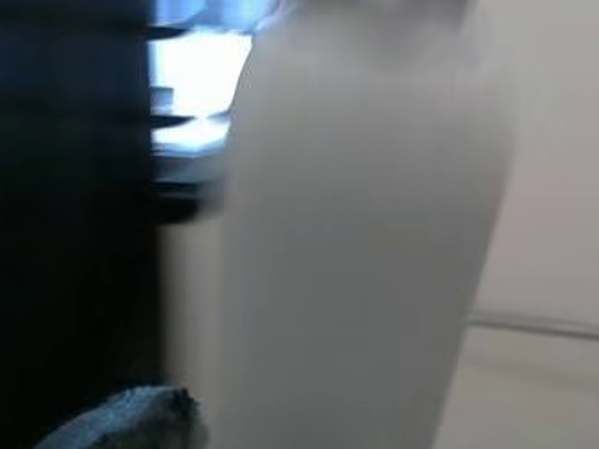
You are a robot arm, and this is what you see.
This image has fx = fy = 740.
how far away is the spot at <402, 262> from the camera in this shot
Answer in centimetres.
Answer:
It's 8.2 cm away.
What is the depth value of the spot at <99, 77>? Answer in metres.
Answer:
I'd estimate 0.982 m.
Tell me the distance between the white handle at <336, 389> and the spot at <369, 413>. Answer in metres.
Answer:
Roughly 0.005 m in a straight line.
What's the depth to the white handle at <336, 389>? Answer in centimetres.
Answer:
8.8 cm.
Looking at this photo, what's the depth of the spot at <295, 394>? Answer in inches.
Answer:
Estimated at 3.5 in.
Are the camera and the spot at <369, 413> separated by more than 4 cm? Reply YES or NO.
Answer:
YES
